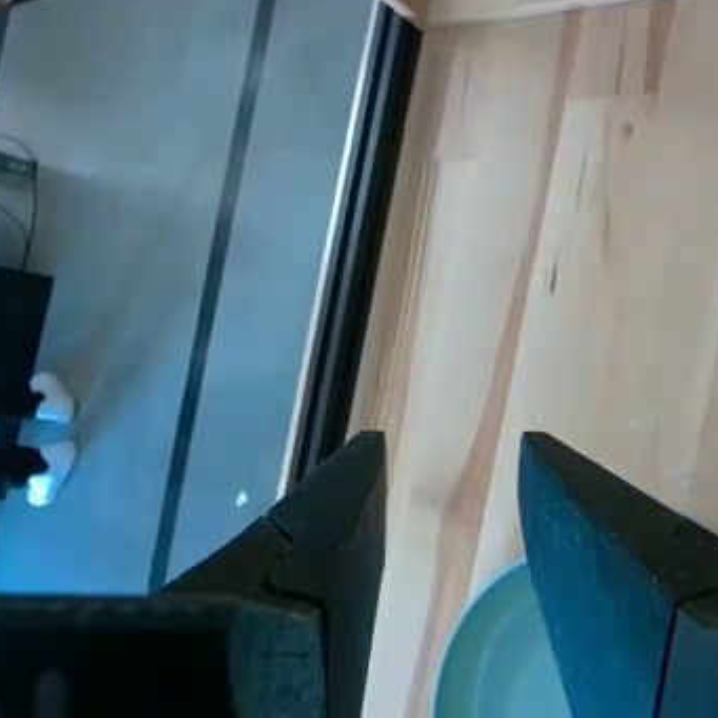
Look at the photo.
Q1. So how far away from us is the mint green plate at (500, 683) in this picture, in inches? Answer in JSON.
A1. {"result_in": 12.1}

Q2. Gripper needs to face the mint green plate. What's the shift across and up/down, in inches? Answer in JSON. Count right and up as positive.
A2. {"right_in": 1.4, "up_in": -7.6}

